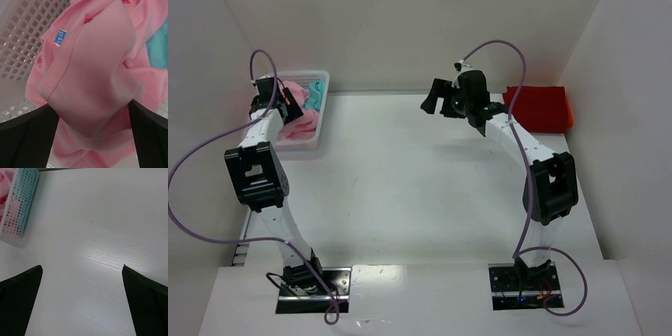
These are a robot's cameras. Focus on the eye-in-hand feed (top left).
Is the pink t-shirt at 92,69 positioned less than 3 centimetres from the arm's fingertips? no
